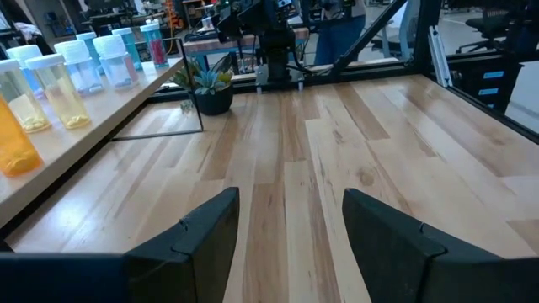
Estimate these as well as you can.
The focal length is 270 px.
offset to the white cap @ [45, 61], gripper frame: Left: 20.6 cm / up: 5.1 cm / forward: 14.9 cm
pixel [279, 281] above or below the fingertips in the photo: Below
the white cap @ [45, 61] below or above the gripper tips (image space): Above
